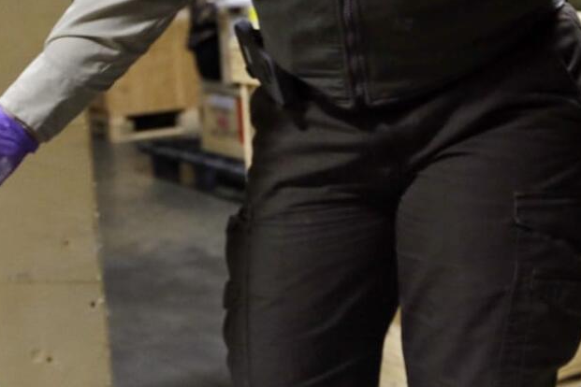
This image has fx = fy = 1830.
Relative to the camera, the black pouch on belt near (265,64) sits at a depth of 2.241 meters.
